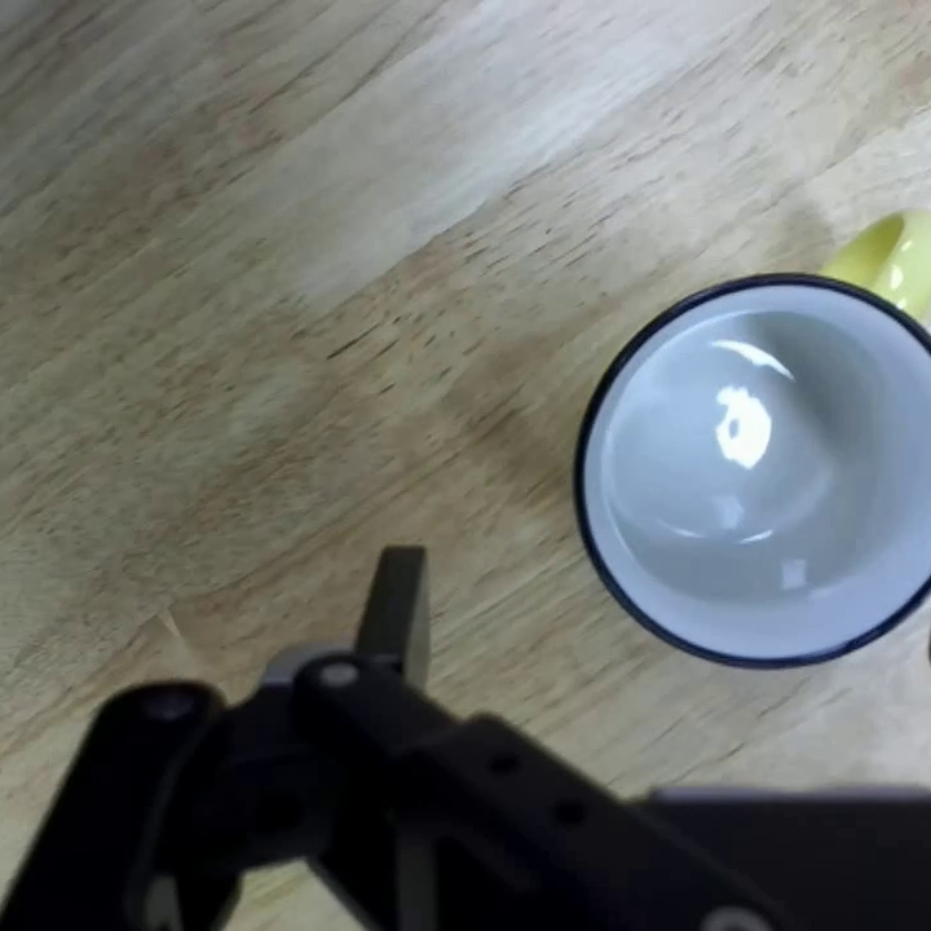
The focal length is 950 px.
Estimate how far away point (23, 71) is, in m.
0.299
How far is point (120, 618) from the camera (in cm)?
32.6
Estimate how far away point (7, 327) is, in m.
0.311
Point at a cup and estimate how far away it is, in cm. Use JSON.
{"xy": [777, 470], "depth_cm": 30.3}
